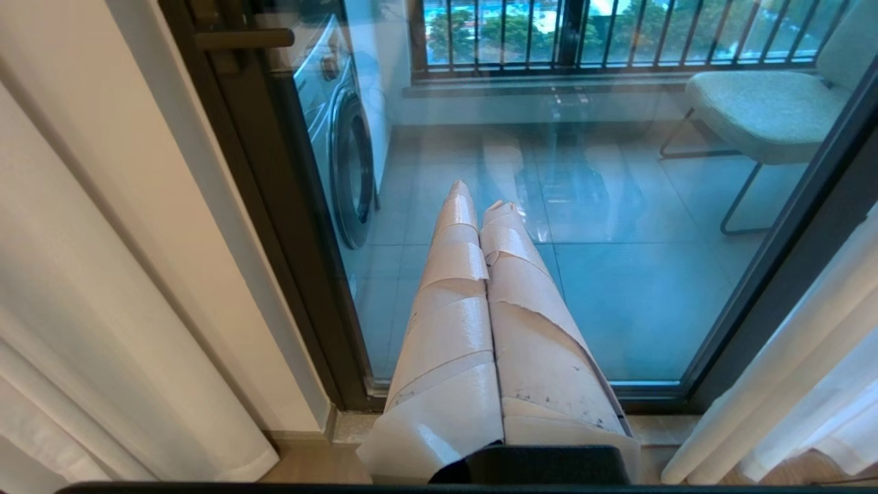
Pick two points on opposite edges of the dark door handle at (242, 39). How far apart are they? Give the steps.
Physical size ~ 12.2 cm
Edge pixels: (195, 41), (294, 38)
Size in pixels = sqrt((294 - 195)**2 + (41 - 38)**2) = 99 px
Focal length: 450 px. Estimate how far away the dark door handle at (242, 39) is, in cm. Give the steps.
Distance from the camera = focal length * physical size / size in pixels = 450 * 12.2 / 99 = 55.5 cm
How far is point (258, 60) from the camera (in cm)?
59.1
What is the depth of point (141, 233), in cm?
68.3
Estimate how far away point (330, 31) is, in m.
0.602
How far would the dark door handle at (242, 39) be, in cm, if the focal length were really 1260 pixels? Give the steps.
Distance from the camera = focal length * physical size / size in pixels = 1260 * 12.2 / 99 = 155.3 cm
